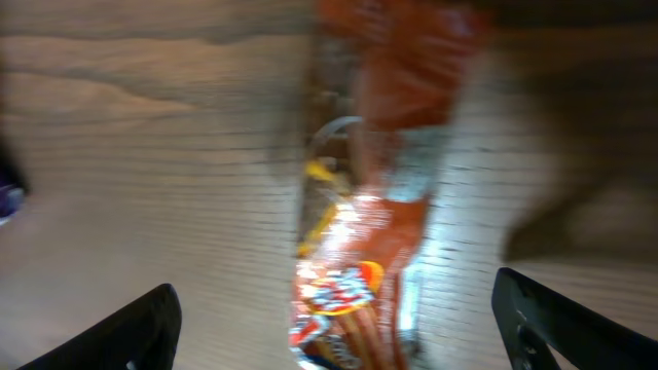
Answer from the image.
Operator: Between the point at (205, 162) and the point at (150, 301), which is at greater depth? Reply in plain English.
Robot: As for the point at (205, 162) and the point at (150, 301), the farther away is the point at (205, 162).
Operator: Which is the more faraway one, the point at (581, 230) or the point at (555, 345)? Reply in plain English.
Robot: In this photo, of the point at (581, 230) and the point at (555, 345), the more distant one is the point at (581, 230).
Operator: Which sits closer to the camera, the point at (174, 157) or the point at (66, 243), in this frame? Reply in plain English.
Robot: Of the two, the point at (174, 157) and the point at (66, 243), the one nearest the camera is the point at (174, 157).
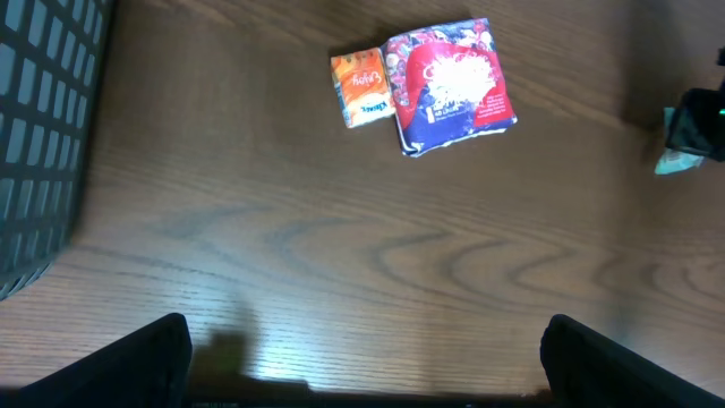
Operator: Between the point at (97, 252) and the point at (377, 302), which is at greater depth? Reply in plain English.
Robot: As for the point at (97, 252) and the point at (377, 302), the farther away is the point at (377, 302).
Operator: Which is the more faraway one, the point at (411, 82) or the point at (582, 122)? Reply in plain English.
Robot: In this photo, of the point at (411, 82) and the point at (582, 122), the more distant one is the point at (582, 122).
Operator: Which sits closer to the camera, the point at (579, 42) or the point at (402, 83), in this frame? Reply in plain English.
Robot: Of the two, the point at (579, 42) and the point at (402, 83), the one nearest the camera is the point at (402, 83).
